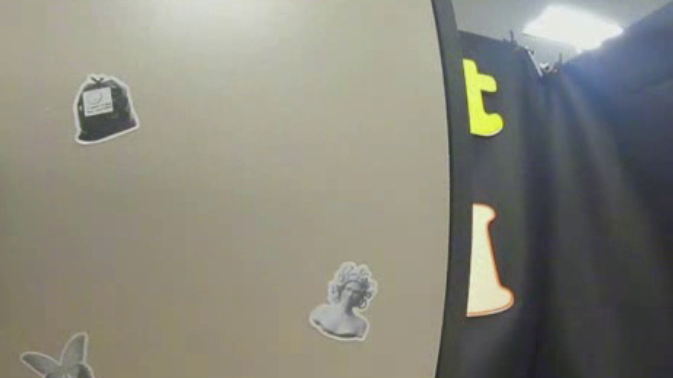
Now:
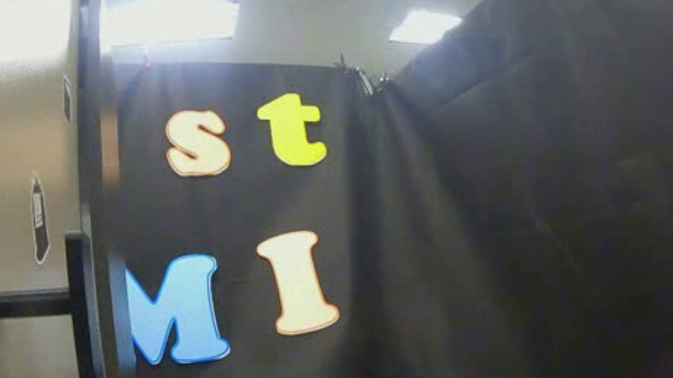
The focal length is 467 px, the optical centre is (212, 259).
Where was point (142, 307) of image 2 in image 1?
hidden
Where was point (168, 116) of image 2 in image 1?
hidden
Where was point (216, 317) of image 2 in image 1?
hidden
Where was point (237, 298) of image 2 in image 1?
hidden
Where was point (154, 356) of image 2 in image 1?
hidden
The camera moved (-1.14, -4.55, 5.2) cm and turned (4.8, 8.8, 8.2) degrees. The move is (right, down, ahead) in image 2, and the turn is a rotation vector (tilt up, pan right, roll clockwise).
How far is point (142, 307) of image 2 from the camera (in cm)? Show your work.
Match in image 1: hidden, so can't triangulate
Estimated depth ≈ 113.3 cm
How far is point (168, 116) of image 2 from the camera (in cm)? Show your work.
Match in image 1: hidden, so can't triangulate
Estimated depth ≈ 133.9 cm
